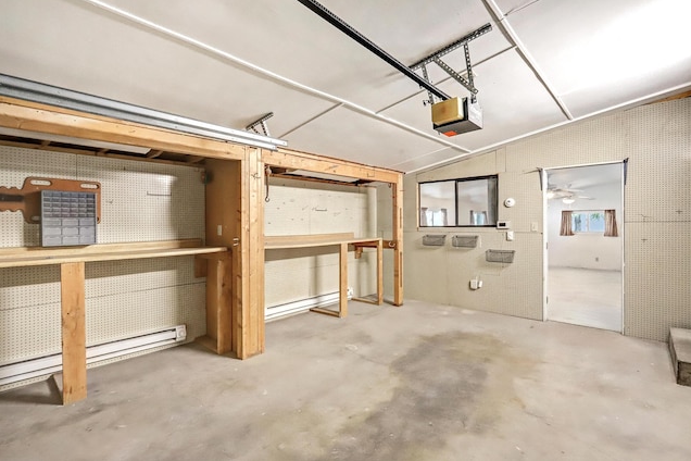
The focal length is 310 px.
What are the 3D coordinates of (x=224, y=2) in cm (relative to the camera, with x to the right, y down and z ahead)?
(-59, -112, 151)

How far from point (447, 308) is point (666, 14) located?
3.89 m

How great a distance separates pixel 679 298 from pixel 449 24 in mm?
3882

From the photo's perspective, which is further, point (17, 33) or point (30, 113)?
point (30, 113)

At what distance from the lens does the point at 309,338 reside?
11.6 ft

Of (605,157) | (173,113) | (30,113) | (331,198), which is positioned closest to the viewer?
(30,113)

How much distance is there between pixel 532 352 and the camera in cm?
313

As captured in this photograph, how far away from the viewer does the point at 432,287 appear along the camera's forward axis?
5161 mm

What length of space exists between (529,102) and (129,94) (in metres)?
3.44

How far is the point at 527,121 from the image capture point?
3540mm

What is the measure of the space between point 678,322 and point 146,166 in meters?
5.88

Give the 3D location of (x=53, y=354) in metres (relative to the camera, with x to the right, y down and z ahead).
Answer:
(-2.49, 1.06, 2.64)

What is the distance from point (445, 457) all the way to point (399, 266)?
3.38m

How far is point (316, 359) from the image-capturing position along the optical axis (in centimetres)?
298

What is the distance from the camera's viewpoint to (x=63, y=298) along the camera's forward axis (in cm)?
219

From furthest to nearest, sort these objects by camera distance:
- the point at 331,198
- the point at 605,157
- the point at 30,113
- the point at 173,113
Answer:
the point at 331,198
the point at 605,157
the point at 173,113
the point at 30,113

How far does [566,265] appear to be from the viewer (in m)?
9.44

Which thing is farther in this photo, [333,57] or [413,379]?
[413,379]

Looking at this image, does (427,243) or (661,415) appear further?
(427,243)

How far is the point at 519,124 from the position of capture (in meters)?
3.61

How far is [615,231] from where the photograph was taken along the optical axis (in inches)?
339

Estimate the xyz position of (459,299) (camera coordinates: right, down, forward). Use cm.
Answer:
(180, 109, 488)

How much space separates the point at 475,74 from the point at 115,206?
11.3 ft
